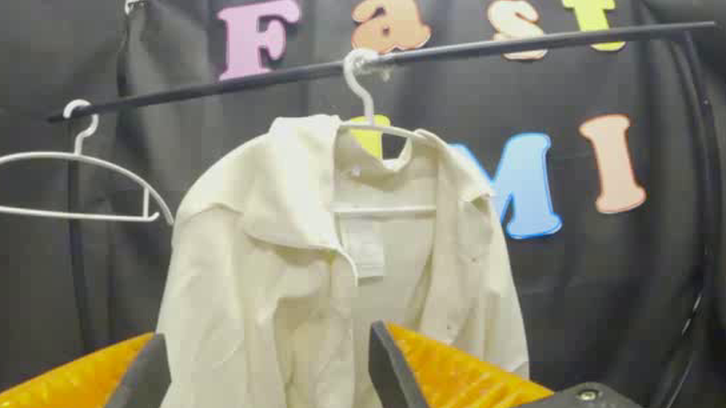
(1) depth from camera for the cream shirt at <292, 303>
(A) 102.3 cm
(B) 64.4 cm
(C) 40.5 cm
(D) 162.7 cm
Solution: C
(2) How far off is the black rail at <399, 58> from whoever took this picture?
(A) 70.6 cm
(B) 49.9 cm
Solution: B
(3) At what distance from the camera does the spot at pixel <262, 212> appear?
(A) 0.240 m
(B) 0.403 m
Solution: B
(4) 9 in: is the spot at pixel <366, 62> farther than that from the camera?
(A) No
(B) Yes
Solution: B
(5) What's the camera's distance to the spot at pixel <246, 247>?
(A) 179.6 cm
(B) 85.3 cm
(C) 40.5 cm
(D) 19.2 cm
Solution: C
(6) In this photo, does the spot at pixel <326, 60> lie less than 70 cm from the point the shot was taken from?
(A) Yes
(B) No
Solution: B
